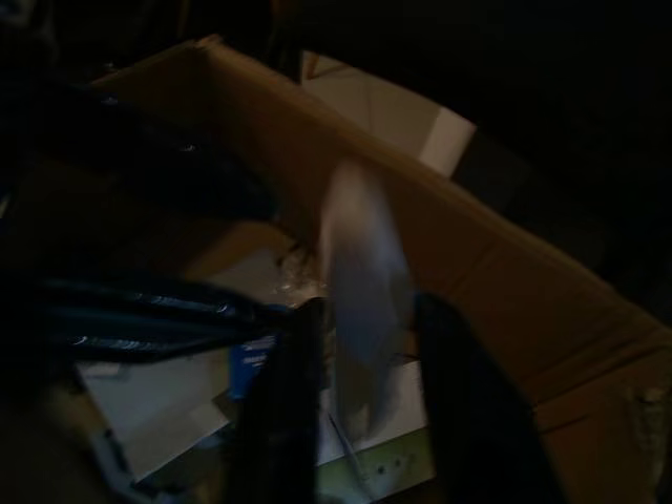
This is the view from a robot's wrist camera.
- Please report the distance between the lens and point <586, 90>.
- About 36.1 centimeters
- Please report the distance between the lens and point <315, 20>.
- About 41.4 centimeters
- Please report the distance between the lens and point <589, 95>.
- About 36.1 centimeters
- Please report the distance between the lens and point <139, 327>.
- About 10.4 centimeters
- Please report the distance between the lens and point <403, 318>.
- About 9.7 centimeters
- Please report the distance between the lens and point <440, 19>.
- About 38.4 centimeters
